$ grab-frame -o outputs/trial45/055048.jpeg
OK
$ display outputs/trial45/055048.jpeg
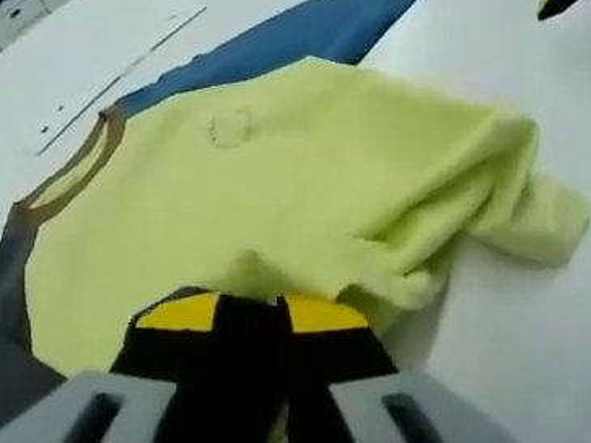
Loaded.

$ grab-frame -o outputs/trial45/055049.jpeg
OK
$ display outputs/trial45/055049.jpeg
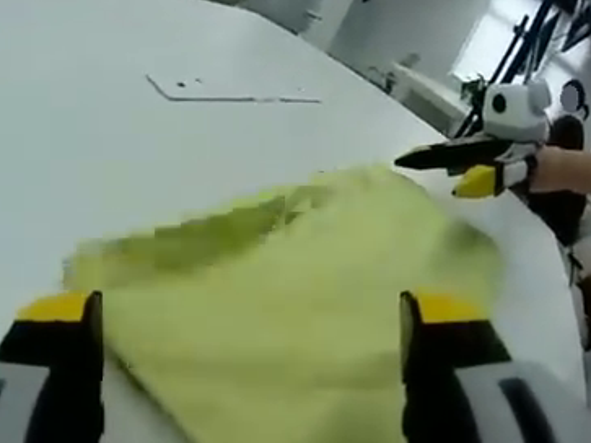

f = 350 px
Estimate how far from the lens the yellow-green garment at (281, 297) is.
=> Roughly 189 millimetres.
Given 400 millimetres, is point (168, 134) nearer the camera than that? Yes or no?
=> Yes.
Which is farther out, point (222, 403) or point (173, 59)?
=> Point (173, 59).
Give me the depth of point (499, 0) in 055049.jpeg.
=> Roughly 3451 millimetres.
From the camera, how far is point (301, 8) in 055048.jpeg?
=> Roughly 328 millimetres.
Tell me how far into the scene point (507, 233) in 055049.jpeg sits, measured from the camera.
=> Roughly 498 millimetres.
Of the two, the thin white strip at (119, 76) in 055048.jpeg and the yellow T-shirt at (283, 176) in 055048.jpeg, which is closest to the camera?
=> The yellow T-shirt.
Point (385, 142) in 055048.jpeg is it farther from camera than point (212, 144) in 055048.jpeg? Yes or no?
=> No.
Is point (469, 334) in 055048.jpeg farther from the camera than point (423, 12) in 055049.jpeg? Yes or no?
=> No.
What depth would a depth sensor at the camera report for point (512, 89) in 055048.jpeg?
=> Roughly 222 millimetres.
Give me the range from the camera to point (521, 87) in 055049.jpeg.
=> Roughly 313 millimetres.
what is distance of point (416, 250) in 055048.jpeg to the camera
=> Roughly 136 millimetres.
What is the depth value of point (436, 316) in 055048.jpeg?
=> Roughly 151 millimetres.
